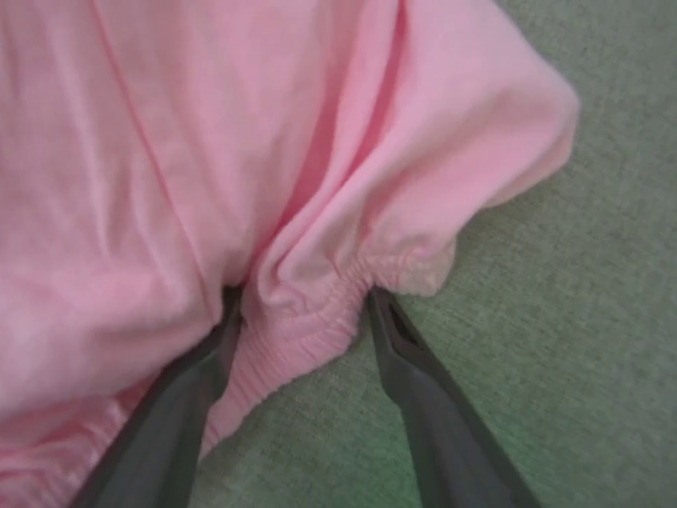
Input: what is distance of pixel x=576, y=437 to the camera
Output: 0.084 m
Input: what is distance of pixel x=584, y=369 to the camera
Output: 0.087 m
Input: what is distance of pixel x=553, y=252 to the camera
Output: 0.090 m
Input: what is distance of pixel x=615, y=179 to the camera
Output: 0.097 m
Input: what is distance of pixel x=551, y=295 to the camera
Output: 0.088 m
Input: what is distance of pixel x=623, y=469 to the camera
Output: 0.083 m
